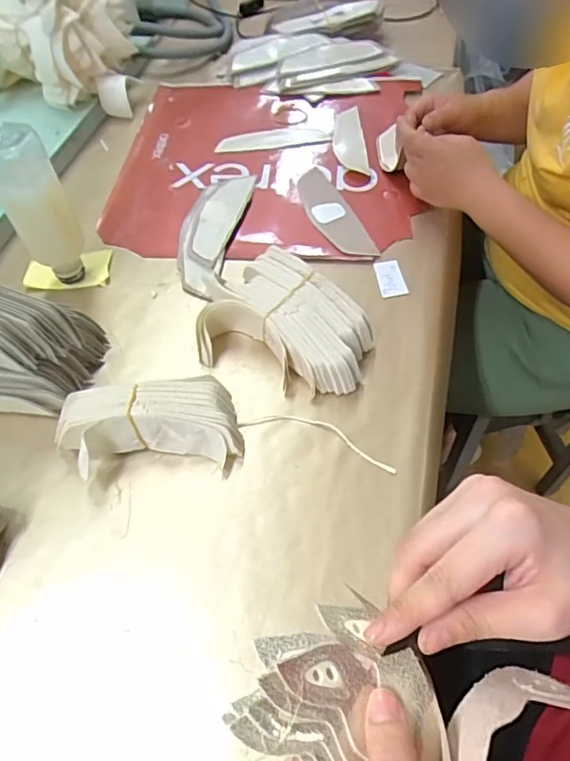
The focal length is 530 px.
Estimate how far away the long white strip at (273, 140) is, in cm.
77.4
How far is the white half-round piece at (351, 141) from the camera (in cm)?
75.8
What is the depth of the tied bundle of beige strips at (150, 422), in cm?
47.5
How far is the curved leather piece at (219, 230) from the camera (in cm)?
63.0
